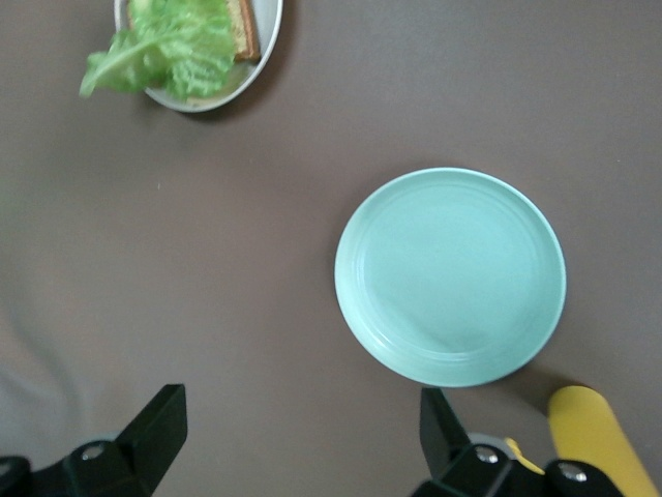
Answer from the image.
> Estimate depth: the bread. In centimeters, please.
It's 38.3 cm away.
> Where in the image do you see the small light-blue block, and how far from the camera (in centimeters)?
No small light-blue block in view, so I can't say.
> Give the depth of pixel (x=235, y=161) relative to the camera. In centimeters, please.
Approximately 43.5 cm.
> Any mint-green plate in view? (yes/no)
Yes.
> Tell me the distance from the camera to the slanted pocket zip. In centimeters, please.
I can't answer that: there isn't a slanted pocket zip in the photo.
